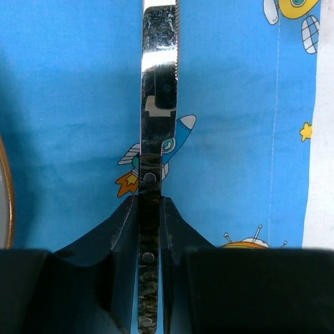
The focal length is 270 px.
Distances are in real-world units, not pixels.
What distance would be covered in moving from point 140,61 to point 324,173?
147 millimetres

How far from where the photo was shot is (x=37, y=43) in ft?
0.399

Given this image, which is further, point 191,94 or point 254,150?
point 254,150

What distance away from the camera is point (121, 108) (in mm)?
139

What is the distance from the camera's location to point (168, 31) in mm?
113

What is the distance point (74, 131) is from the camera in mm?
134

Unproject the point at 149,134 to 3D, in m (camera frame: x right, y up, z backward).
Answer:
(-0.008, 0.015, -0.127)

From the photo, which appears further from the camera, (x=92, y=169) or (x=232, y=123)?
(x=232, y=123)

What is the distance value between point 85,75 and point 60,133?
3.1 cm

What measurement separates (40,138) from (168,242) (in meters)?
0.085

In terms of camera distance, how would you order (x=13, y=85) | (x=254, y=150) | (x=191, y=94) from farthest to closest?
(x=254, y=150) > (x=191, y=94) > (x=13, y=85)

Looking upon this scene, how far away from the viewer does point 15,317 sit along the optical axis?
0.030 m

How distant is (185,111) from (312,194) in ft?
0.372

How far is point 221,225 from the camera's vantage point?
17.4 centimetres

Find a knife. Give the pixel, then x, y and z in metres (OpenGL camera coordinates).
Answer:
(159, 69), at (-0.003, 0.042, -0.118)

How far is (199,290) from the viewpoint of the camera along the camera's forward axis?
0.103 feet

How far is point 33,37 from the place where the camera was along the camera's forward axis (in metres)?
0.121

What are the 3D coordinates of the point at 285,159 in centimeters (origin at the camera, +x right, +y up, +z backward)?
(7.7, 0.5, -17.9)
